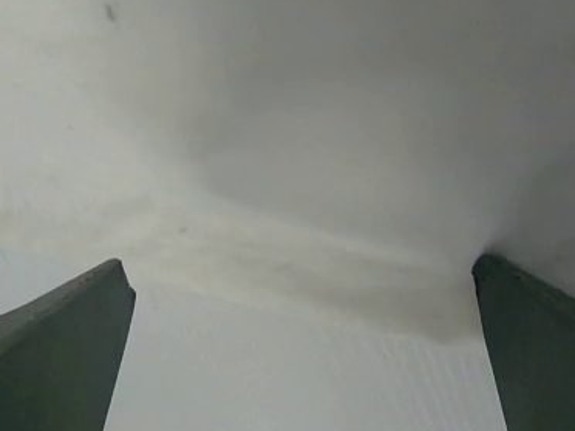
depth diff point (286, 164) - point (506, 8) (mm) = 53
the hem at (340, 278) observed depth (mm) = 177
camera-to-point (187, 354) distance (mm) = 263
